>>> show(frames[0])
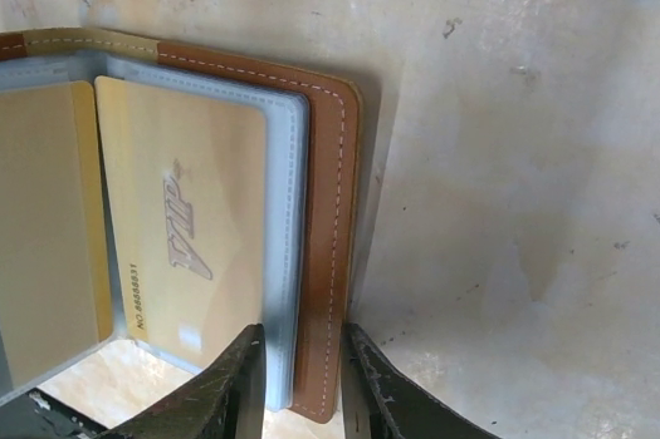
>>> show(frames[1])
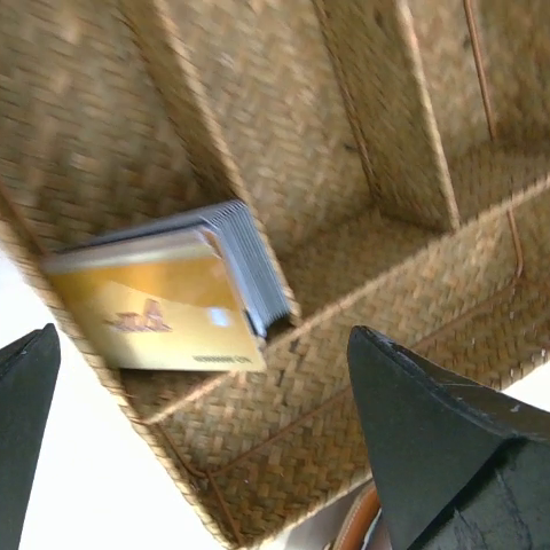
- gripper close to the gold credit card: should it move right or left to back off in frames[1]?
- right
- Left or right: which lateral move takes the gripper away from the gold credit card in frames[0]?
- right
